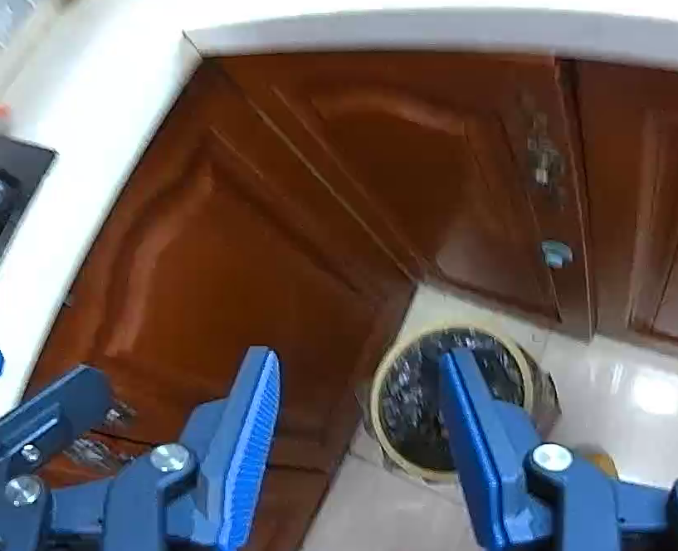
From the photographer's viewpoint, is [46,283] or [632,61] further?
[46,283]

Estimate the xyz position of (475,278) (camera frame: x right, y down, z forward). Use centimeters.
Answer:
(21.9, 0.7, 79.8)

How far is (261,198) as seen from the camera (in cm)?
61.4

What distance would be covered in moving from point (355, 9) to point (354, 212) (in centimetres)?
45.3

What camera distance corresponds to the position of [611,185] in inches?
14.96

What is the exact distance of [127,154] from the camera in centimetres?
42.9

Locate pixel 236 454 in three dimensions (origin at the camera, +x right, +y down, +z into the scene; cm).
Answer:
(-1.9, 3.3, 8.7)

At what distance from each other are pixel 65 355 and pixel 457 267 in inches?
22.98

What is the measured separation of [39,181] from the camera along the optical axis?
1.447 feet

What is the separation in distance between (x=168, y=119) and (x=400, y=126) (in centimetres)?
22.5

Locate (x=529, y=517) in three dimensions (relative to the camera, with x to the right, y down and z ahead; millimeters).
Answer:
(30, 40, 72)

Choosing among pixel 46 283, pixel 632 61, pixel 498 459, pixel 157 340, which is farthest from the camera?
pixel 157 340

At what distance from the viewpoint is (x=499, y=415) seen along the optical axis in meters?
0.095

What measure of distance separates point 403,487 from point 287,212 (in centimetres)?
58.2

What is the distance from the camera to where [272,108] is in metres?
0.539

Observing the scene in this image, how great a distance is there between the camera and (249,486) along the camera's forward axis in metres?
0.088

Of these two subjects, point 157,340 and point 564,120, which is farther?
point 157,340

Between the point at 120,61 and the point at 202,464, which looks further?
the point at 120,61

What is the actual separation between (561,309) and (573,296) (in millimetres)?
86

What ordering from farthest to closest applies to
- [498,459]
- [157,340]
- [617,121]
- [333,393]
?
[333,393], [157,340], [617,121], [498,459]

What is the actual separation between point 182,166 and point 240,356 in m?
0.272

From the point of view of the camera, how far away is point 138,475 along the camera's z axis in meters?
0.077

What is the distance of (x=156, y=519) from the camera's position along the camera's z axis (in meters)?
0.069
